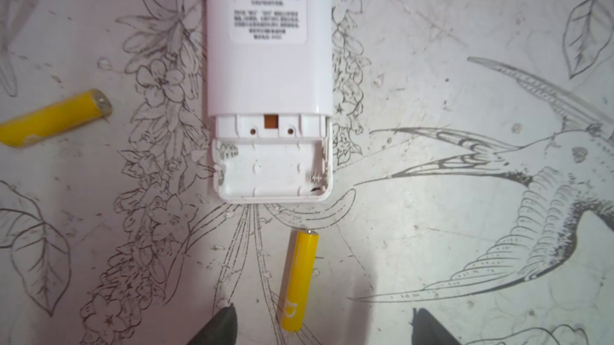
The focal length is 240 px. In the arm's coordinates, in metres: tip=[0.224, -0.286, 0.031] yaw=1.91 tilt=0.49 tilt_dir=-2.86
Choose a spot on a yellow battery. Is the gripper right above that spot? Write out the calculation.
Yellow battery: pixel (61, 116)
Going straight down, the gripper lands at: (319, 297)
Error right in the picture ≈ -0.112 m
Error up in the picture ≈ 0.081 m
Picture right, in the arm's axes = (cos(yaw), sin(yaw)) = (cos(1.91), sin(1.91)) = (-0.333, 0.943)
Picture up, in the arm's axes = (-sin(yaw), cos(yaw)) = (-0.943, -0.333)
Move = error right × picture right + error up × picture up = -0.112 × (-0.333, 0.943) + 0.081 × (-0.943, -0.333) = (-0.039, -0.133) m
Target = tip + move = (0.224, -0.286) + (-0.039, -0.133) = (0.185, -0.419) m
Length of the move = √((-0.039)² + (-0.133)²) = 0.139 m
Lined up (within 0.02 m)? 0.139 ≥ 0.02, so no
